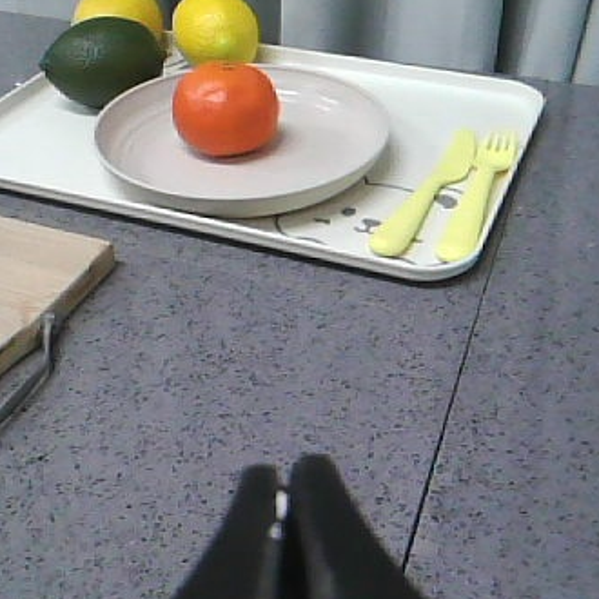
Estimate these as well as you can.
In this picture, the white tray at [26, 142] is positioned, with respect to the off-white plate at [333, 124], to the left.
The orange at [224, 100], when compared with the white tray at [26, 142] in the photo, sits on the right.
